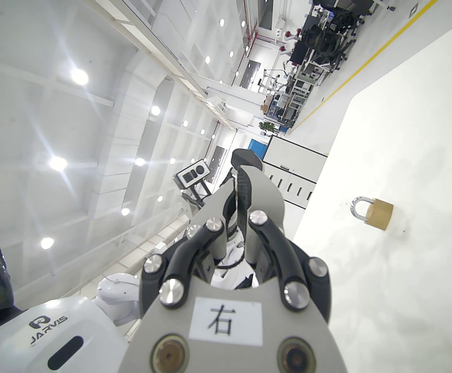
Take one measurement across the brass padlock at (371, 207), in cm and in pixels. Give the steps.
Physical size ≈ 4.2 cm
Endpoints: (366, 223), (375, 198)
Size in pixels = sqrt((375 - 366)^2 + (223 - 198)^2) = 27 px
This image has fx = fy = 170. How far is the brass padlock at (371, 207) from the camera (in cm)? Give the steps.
Distance from the camera = focal length * physical size / size in pixels = 170 * 4.2 / 27 = 26.4 cm
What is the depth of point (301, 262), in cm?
7.3
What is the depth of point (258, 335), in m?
0.05
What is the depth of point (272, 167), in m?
2.05
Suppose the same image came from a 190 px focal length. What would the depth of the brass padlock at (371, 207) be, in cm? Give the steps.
Distance from the camera = focal length * physical size / size in pixels = 190 * 4.2 / 27 = 29.6 cm
